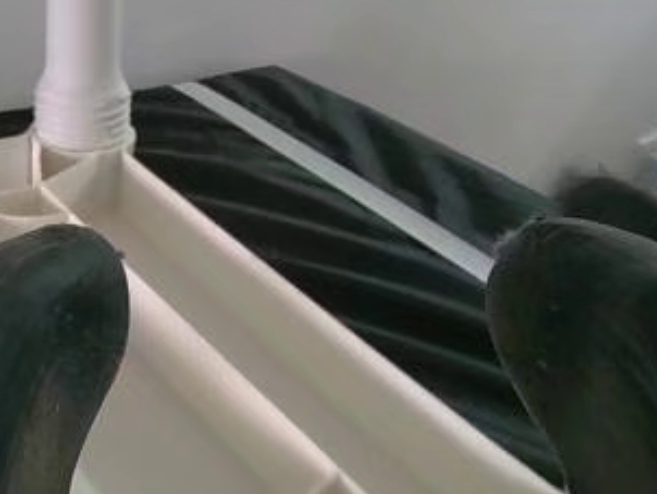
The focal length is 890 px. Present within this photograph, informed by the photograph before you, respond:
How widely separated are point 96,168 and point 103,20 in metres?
0.07

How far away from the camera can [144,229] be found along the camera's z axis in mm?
379

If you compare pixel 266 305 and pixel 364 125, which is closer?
pixel 266 305

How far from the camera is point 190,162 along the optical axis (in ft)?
1.68

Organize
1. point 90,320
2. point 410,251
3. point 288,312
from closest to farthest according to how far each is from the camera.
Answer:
1. point 90,320
2. point 288,312
3. point 410,251

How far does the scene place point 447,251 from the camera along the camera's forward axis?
44.8cm

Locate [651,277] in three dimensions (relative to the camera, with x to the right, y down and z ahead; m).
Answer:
(0.028, 0.003, 0.080)

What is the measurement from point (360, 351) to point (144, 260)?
0.11 m

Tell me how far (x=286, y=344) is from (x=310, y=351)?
0.039 ft

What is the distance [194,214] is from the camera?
364mm

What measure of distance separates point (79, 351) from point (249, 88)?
0.55 m

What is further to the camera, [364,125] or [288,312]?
[364,125]

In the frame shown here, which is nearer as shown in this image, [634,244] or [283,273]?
[634,244]

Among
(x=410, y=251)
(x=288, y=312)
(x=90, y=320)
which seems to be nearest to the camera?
(x=90, y=320)

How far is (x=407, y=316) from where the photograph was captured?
1.279 feet

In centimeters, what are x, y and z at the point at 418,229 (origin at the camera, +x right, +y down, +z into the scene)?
(4.6, -1.0, 46.6)

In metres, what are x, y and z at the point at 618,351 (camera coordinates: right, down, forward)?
(0.025, 0.009, 0.078)

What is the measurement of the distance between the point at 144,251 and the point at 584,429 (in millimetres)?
302

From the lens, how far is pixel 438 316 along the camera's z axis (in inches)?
15.42

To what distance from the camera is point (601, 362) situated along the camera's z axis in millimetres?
81

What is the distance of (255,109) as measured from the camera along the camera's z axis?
58.7 centimetres

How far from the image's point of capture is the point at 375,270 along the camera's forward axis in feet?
1.39

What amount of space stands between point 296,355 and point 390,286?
0.361ft
